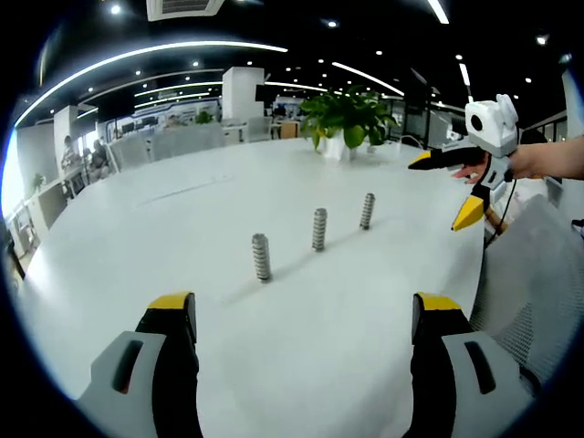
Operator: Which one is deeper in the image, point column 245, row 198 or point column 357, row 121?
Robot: Point column 357, row 121
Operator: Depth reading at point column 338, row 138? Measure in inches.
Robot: 26.3 inches
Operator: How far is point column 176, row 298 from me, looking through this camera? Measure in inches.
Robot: 3.2 inches
